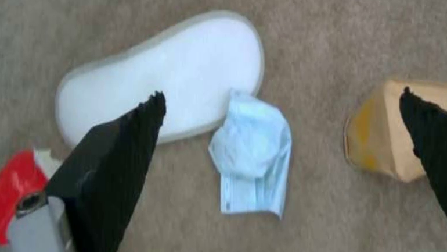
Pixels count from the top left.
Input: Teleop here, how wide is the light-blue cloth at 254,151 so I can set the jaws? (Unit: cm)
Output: The light-blue cloth at 254,151: about 10.2 cm.
